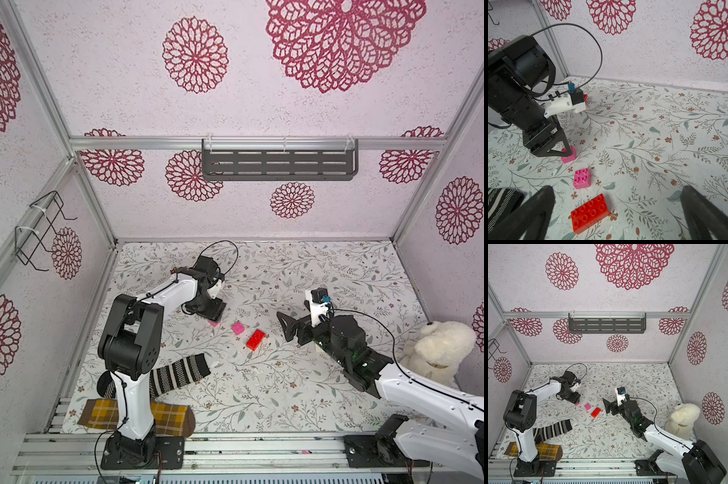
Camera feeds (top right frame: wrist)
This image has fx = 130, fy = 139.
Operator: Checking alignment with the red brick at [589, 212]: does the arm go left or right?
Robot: Left.
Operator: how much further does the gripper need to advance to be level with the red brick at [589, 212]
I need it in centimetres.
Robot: Approximately 8.1 centimetres.
